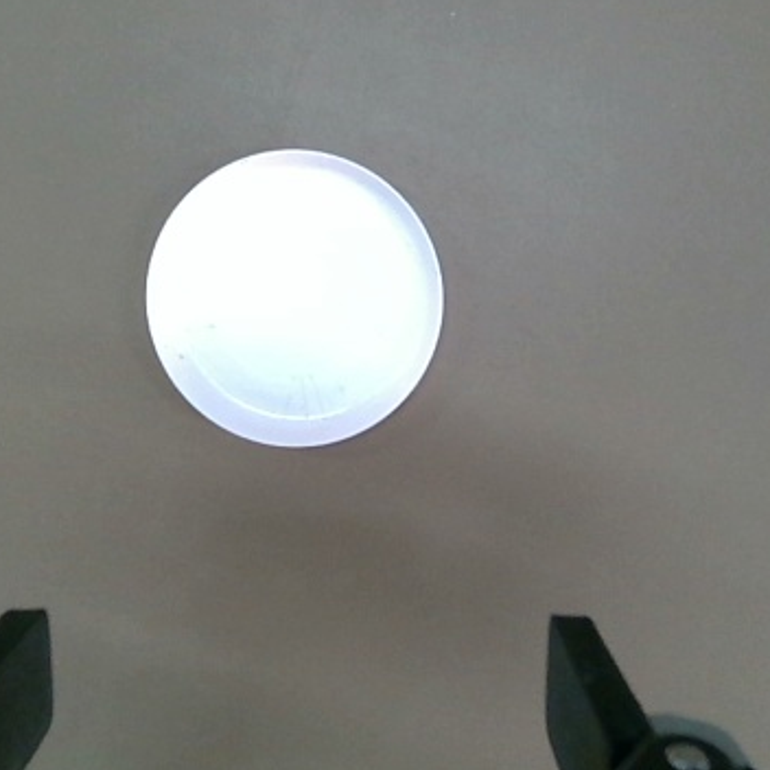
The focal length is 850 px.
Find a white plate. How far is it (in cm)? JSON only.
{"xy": [296, 289], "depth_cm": 54.2}
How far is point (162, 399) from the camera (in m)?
0.558
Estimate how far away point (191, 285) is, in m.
0.543
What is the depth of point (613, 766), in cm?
11.3
